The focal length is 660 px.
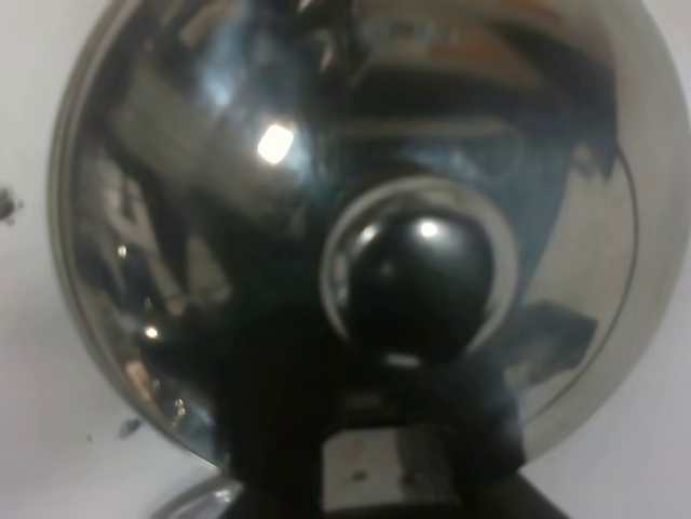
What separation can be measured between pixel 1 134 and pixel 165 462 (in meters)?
0.161

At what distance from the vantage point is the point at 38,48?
0.165 meters

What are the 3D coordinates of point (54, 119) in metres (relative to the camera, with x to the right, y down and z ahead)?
(-0.078, -0.037, 0.176)

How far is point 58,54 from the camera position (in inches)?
6.62

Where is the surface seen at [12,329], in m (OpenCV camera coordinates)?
(-0.102, 0.021, 0.203)

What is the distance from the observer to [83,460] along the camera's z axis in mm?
255

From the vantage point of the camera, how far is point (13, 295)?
0.644 feet

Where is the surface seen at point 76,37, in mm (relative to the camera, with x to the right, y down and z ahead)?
(-69, -56, 168)

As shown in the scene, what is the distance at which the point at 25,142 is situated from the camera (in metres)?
0.177

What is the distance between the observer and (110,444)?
0.257 meters

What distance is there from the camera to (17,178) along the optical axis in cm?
18.1

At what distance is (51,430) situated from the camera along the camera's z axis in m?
0.236

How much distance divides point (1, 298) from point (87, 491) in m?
0.111

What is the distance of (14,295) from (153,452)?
0.105 m

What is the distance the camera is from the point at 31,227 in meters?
0.189
